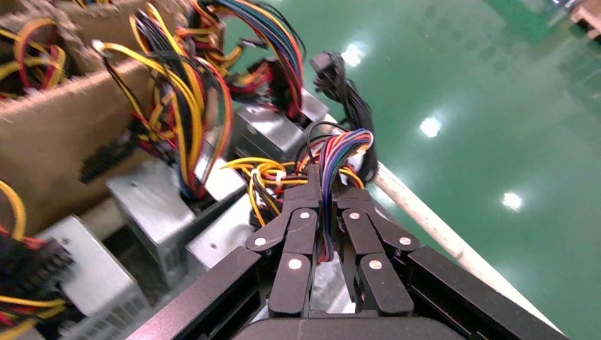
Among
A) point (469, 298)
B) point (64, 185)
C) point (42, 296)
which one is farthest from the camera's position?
point (64, 185)

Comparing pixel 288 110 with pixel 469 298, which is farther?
pixel 288 110

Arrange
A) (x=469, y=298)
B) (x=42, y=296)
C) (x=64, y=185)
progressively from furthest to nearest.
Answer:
1. (x=64, y=185)
2. (x=42, y=296)
3. (x=469, y=298)

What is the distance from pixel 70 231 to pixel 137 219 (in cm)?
4.0

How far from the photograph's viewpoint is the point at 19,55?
0.230 metres

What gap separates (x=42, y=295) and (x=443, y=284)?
21.5 cm

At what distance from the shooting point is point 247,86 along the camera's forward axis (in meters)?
0.284

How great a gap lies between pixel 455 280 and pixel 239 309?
6.0 centimetres

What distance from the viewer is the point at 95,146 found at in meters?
0.254

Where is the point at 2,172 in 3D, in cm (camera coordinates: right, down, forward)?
(-20.3, -0.1, 20.8)

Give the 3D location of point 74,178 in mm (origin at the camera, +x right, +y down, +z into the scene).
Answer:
(-192, 5, 258)

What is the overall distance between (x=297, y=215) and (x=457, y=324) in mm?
60

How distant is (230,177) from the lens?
263 millimetres

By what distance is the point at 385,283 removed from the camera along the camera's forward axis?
81 mm

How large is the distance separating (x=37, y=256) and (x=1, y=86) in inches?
6.27

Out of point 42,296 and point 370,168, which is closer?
point 42,296

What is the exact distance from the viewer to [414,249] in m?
0.096

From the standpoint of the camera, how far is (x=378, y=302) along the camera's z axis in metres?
0.075

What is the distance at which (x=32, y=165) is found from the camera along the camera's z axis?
22.1 centimetres

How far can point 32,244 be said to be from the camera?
0.181 m

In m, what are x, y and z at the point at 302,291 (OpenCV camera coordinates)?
(0.000, 0.030, 0.079)

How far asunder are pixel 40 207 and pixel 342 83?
0.929 ft
